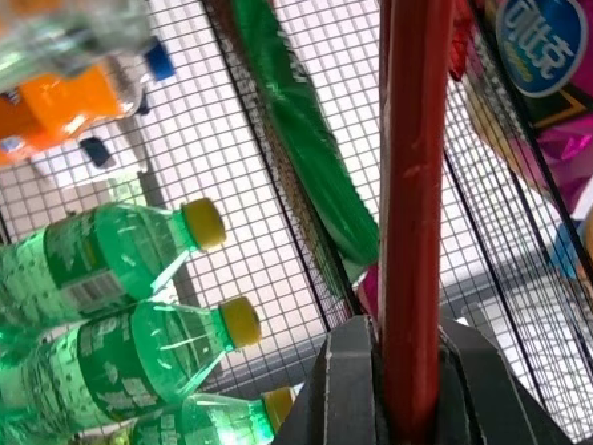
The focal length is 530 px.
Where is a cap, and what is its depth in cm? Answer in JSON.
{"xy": [201, 214], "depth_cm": 30.9}
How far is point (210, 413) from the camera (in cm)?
31.9
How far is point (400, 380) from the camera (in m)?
0.071
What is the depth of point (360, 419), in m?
0.068
